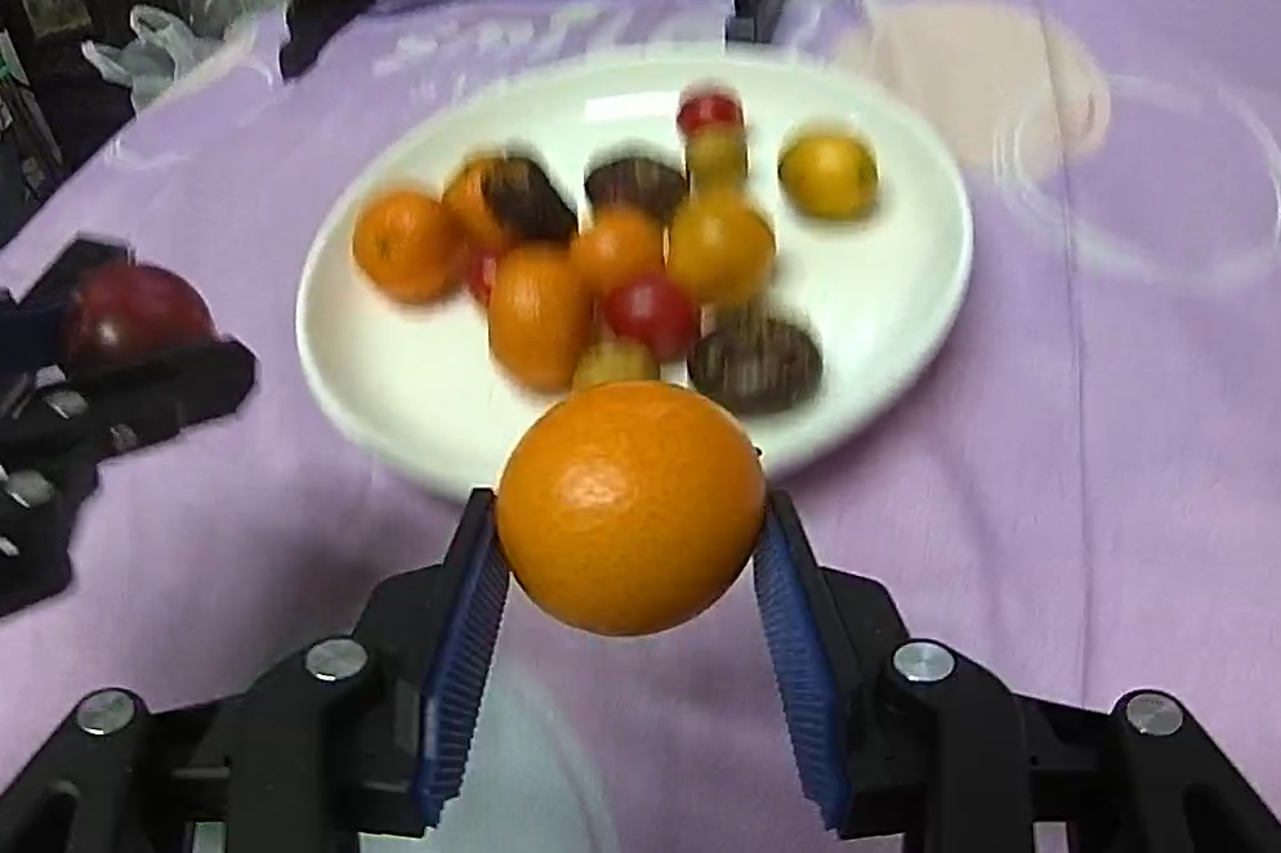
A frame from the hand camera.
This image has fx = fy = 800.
To put the white plate at [409, 383] where the small orange at [630, 499] is, should it go right or left in the photo?
(A) left
(B) right
=> B
What is the depth of the small orange at [630, 499] relative to the white plate at [409, 383], as seen from the camera: closer or farther?
(A) closer
(B) farther
=> A
Is the width of the small orange at [630, 499] larger than 8 cm?
(A) Yes
(B) No
=> B
